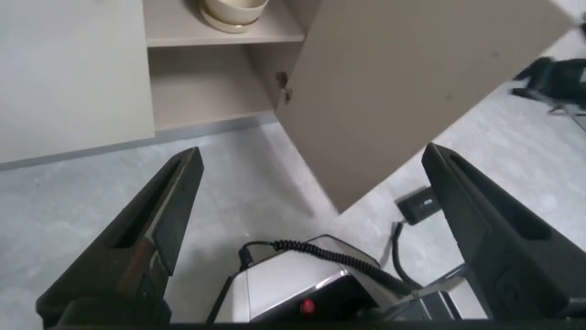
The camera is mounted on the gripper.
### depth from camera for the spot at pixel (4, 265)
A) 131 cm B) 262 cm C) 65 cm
C

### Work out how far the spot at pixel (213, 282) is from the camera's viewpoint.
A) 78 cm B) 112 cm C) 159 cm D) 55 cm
A

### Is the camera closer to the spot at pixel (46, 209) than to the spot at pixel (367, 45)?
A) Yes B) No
B

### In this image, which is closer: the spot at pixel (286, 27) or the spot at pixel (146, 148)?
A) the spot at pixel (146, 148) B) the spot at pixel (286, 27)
B

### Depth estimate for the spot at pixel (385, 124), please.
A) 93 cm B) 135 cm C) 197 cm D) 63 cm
D

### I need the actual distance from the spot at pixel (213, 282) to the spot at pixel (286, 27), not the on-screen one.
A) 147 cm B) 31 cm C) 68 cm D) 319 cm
C

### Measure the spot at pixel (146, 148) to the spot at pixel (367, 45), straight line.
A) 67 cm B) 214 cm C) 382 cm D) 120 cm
A

